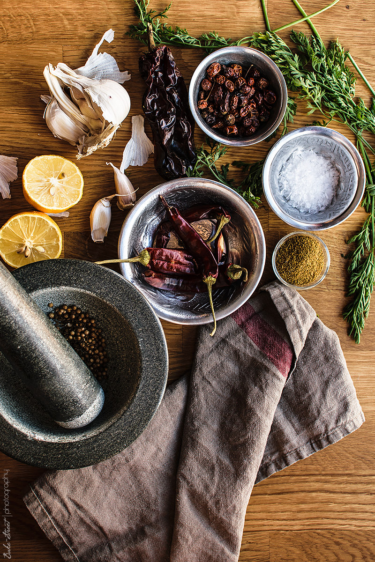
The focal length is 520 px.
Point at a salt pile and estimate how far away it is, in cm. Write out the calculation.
Position in the image: (309, 181)
Opposite edges: (296, 149), (320, 210)
Span in the image = √((320 - 296)² + (210 - 149)²) = 66 px
Real span ≈ 6.3 cm
Depth = focal length · real span / span in the image = 520 · 6.3 / 66 = 49.6 cm
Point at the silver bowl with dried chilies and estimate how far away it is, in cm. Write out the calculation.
Position in the image: (206, 222)
Opposite edges: (149, 191), (237, 308)
Span in the image = √((237 - 149)² + (308 - 191)²) = 146 px
Real span ≈ 13.3 cm
Depth = focal length · real span / span in the image = 520 · 13.3 / 146 = 47.4 cm
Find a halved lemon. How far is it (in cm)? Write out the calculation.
Position in the image: (52, 183)
Opposite edges: (22, 174), (82, 193)
Span in the image = √((82 - 22)² + (193 - 174)²) = 63 px
Real span ≈ 5.7 cm
Depth = focal length · real span / span in the image = 520 · 5.7 / 63 = 47.0 cm
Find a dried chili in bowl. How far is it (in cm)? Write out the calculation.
Position in the image: (196, 251)
Opposite edges: (160, 195), (215, 331)
Span in the image = √((215 - 160)² + (331 - 195)²) = 147 px
Real span ≈ 13.3 cm
Depth = focal length · real span / span in the image = 520 · 13.3 / 147 = 47.0 cm
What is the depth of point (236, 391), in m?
0.49
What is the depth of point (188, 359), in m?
0.50
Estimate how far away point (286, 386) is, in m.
0.50
